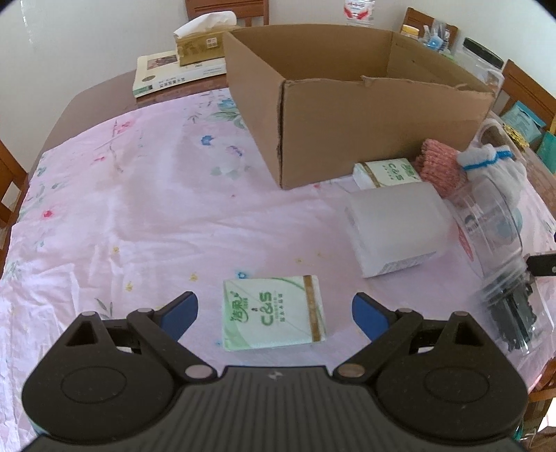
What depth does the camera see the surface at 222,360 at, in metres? 0.153 metres
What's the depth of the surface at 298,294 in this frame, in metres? 0.139 metres
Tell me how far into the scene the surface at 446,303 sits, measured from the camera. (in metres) 0.172 metres
